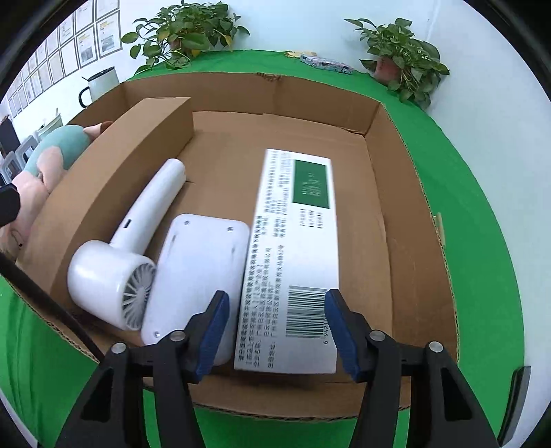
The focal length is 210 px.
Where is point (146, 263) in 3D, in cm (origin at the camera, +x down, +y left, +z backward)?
(1.6, 8.7, -12.3)

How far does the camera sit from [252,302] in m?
0.12

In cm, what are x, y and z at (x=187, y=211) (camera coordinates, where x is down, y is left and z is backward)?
(-2.7, 8.7, -19.3)

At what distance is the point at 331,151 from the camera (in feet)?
0.87

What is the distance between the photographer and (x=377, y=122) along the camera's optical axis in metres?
0.26

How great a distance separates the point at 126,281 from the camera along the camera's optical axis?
0.10 m

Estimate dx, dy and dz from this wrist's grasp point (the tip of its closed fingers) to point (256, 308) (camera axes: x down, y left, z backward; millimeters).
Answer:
(5, 13, 9)

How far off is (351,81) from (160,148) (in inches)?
28.28

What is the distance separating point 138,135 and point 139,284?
14.4cm

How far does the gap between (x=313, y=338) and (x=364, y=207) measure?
16.1 cm

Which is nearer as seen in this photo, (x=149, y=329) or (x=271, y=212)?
(x=149, y=329)

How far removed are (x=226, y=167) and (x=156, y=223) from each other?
0.355 feet

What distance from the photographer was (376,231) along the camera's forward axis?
20.5 cm

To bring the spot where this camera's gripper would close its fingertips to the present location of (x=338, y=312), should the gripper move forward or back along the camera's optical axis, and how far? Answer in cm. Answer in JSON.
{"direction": "back", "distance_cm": 3.5}

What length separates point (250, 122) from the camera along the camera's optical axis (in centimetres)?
28.5

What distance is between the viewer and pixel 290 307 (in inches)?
4.83

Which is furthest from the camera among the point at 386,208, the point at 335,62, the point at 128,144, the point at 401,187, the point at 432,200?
the point at 335,62

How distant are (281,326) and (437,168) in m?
0.45

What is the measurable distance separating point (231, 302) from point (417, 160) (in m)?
0.41

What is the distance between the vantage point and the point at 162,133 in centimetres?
18.0

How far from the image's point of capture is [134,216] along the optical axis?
5.51 inches

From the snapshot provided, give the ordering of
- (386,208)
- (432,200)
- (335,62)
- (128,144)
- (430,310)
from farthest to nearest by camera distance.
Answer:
(335,62)
(432,200)
(386,208)
(128,144)
(430,310)

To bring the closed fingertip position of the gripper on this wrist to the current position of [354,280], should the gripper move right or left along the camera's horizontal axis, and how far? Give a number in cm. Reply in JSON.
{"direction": "right", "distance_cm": 6.8}

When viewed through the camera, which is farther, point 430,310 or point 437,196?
point 437,196

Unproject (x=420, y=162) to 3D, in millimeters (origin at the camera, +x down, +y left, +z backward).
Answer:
(-152, -283, -325)

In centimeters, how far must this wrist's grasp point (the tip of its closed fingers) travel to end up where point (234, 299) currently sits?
2.9

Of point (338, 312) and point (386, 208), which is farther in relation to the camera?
point (386, 208)
